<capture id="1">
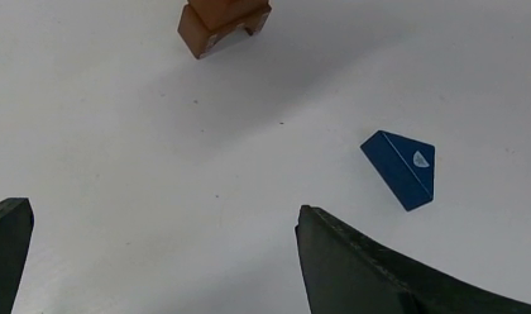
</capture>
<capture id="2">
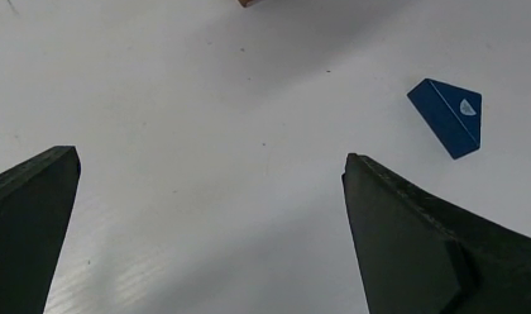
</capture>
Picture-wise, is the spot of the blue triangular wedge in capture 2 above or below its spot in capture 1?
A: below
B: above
B
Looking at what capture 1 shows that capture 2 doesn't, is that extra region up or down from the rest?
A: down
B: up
B
